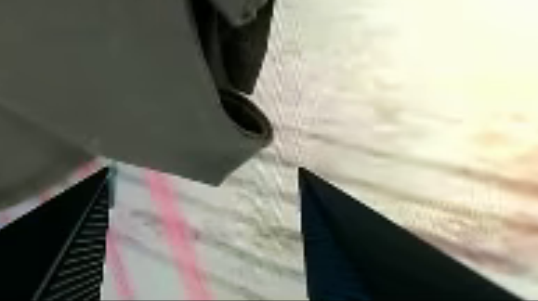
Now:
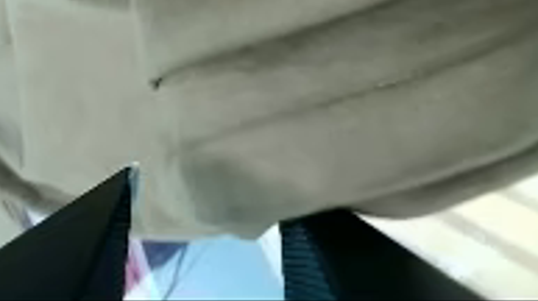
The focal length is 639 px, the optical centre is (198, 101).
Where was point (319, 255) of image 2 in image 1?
on the gripper
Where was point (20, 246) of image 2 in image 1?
on the gripper
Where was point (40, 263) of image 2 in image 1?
on the gripper
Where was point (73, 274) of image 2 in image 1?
on the gripper
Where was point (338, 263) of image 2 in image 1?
on the gripper
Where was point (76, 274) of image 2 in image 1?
on the gripper
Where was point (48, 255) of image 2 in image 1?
on the gripper
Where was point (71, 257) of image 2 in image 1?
on the gripper
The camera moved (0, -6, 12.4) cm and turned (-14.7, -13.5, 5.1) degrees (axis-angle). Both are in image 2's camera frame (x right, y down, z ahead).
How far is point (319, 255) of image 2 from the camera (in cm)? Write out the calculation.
Match in image 1: it moves with the camera, so can't triangulate
Depth ≈ 14.7 cm
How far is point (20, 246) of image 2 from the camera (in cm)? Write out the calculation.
Match in image 1: it moves with the camera, so can't triangulate
Depth ≈ 13.8 cm
